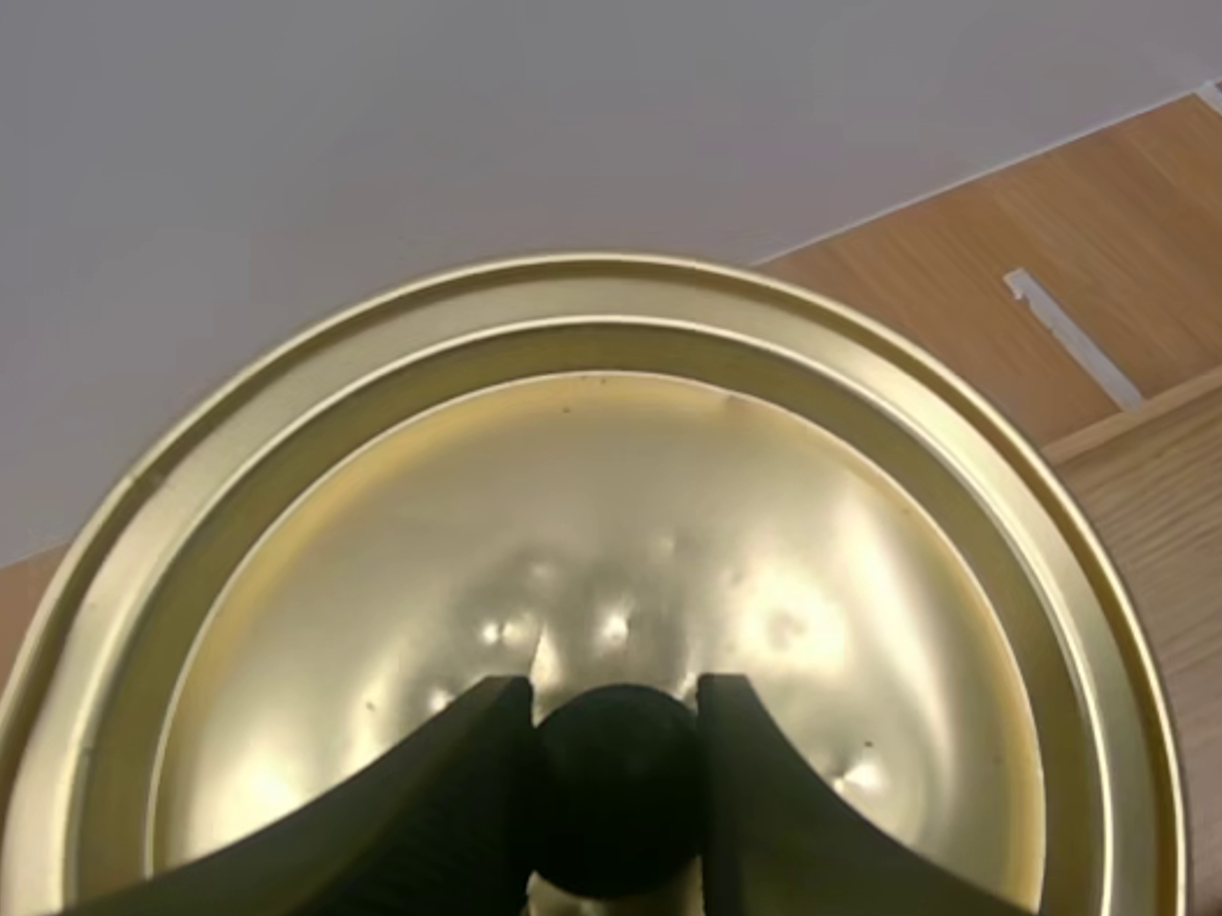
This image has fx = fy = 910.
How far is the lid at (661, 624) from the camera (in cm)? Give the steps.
True size: about 16.9 cm
Edges: (58, 574), (1151, 665)
Size in the image = sqrt((1151 - 58)^2 + (665 - 574)^2) = 1097 px
Depth = focal length * true size / size in the image = 910 * 16.9 / 1097 = 14.0 cm
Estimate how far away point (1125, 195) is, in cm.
42.5
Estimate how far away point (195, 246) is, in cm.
27.5
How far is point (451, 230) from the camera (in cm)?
31.5
